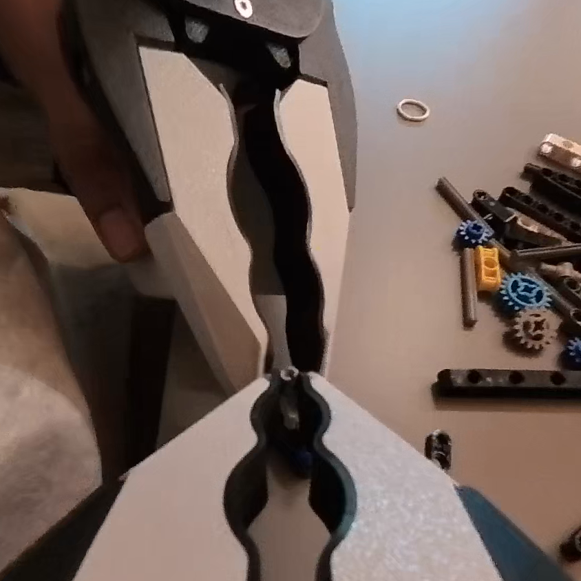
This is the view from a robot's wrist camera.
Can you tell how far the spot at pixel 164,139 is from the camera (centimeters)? 15.5 centimeters
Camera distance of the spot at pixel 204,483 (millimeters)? 89 millimeters
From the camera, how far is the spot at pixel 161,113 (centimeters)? 15.7 centimeters
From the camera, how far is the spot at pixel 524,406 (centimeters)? 20.1 centimeters
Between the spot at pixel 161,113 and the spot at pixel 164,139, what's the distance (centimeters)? 0.7 centimeters
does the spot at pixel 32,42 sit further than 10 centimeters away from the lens Yes
